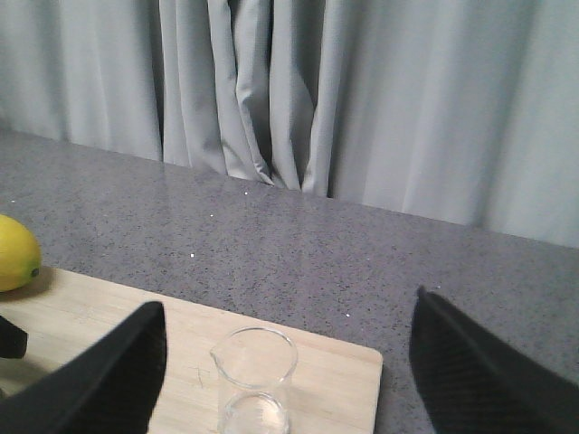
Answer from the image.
Question: How far forward of the tool tip is the lemon at (19, 244), along the tool axis, in centimetres? Return JSON.
Answer: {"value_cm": 23.9}

Question: Is the lemon at (19, 244) further left than the gripper is? Return JSON.
Answer: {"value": true}

